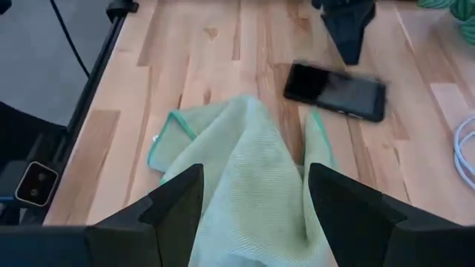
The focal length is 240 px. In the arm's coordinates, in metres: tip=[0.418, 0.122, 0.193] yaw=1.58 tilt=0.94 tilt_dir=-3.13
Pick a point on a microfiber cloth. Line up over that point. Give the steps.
Microfiber cloth: at (260, 231)
Going straight down, the gripper lands at: (249, 232)
Offset right in the image ≈ 0.010 m
Offset up in the image ≈ 0.002 m
Image right, in the arm's axes = (cos(yaw), sin(yaw)) = (cos(1.58), sin(1.58)) = (-0.009, 1.000)
Image up, in the arm's axes = (-sin(yaw), cos(yaw)) = (-1.000, -0.009)
Move = offset right · image right + offset up · image up = 0.010 · (-0.009, 1.000) + 0.002 · (-1.000, -0.009) = (-0.002, 0.010) m
New position = tip + move = (0.418, 0.122) + (-0.002, 0.010) = (0.416, 0.132) m
Length of the move = √((-0.002)² + 0.010²) = 0.010 m
Lined up already (within 0.02 m)? 0.010 < 0.02, so yes
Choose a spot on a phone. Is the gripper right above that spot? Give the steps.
Phone: at (349, 93)
Going straight down, the gripper lands at: (249, 232)
Offset right in the image ≈ 0.163 m
Offset up in the image ≈ 0.212 m
Image right, in the arm's axes = (cos(yaw), sin(yaw)) = (cos(1.58), sin(1.58)) = (-0.009, 1.000)
Image up, in the arm's axes = (-sin(yaw), cos(yaw)) = (-1.000, -0.009)
Move = offset right · image right + offset up · image up = 0.163 · (-0.009, 1.000) + 0.212 · (-1.000, -0.009) = (-0.213, 0.161) m
New position = tip + move = (0.418, 0.122) + (-0.213, 0.161) = (0.205, 0.283) m
Length of the move = √((-0.213)² + 0.161²) = 0.267 m
Lined up (within 0.02 m)? 0.267 ≥ 0.02, so no
